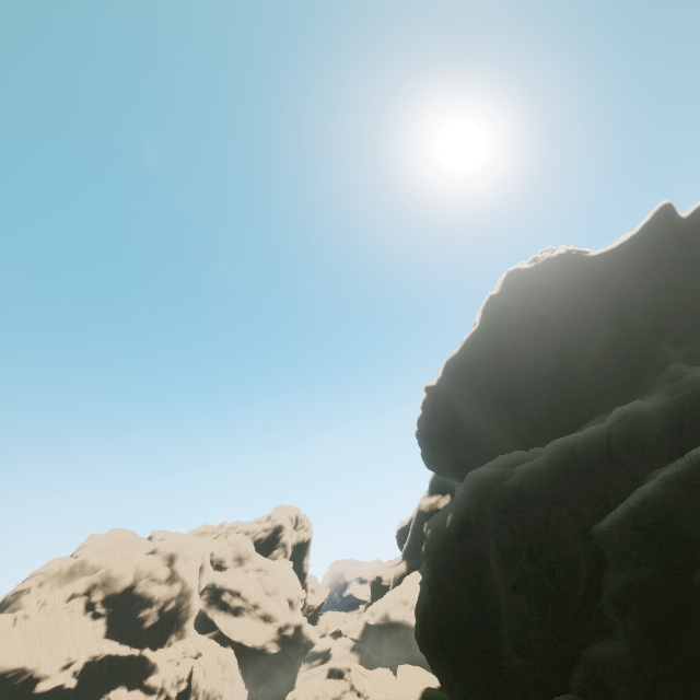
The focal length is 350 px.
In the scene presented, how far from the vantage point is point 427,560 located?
28156mm

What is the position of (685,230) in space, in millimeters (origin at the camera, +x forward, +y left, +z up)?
(37250, -35679, 12746)

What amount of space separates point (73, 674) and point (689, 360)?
94.3 metres

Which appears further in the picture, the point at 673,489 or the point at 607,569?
the point at 607,569

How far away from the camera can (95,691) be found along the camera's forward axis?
185 ft

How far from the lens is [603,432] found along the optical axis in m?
24.8

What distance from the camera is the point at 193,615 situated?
7069cm

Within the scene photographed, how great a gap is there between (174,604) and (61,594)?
2014cm

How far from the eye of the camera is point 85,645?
59.9 meters

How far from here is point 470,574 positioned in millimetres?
25766

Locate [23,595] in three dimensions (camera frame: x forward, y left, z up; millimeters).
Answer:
(63406, 59146, -44483)

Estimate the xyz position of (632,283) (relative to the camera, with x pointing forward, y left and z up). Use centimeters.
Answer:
(3856, -3115, 729)

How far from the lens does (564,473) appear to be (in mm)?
24188

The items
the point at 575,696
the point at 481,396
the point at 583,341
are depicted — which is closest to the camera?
the point at 575,696

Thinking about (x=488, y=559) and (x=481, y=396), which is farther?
(x=481, y=396)

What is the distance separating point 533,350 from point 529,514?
22172 millimetres

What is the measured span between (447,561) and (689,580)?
14319mm

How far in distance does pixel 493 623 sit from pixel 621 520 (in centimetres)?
1314

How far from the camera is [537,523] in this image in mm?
22156

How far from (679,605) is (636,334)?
28.7 metres

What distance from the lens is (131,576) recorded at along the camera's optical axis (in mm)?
71062

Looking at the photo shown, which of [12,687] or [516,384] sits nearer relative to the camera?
[516,384]

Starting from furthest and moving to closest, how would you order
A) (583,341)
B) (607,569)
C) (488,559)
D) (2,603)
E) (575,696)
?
(2,603)
(583,341)
(488,559)
(607,569)
(575,696)
